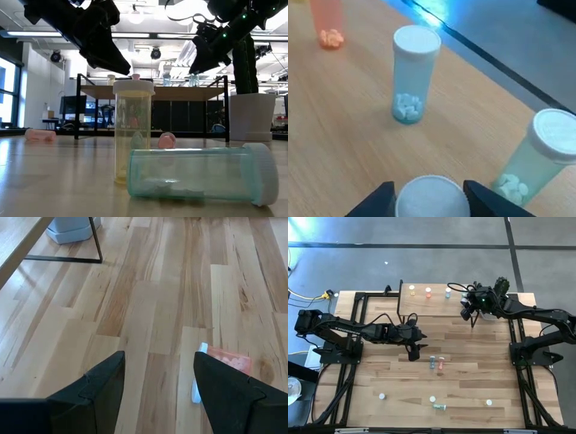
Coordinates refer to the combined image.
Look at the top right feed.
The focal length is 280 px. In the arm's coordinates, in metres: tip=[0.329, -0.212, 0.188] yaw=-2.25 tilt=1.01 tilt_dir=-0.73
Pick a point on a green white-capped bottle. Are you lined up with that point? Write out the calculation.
Green white-capped bottle: at (427, 216)
Spot straight below the gripper: (433, 192)
Error right in the image: about -0.004 m
Error up in the image: about -0.015 m
Image right, in the arm's axes = (cos(yaw), sin(yaw)) = (cos(-2.25), sin(-2.25)) = (-0.628, -0.778)
Image up, in the arm's axes = (-sin(yaw), cos(yaw)) = (0.778, -0.628)
Move = error right * image right + error up * image up = -0.004 * (-0.628, -0.778) + (-0.015) * (0.778, -0.628) = (-0.009, 0.013) m
Goal = tip + move = (0.329, -0.212) + (-0.009, 0.013) = (0.320, -0.199) m
Length of the move = sqrt((-0.009)^2 + 0.013^2) = 0.016 m
Lined up (within 0.02 m)? 0.016 < 0.02, so yes
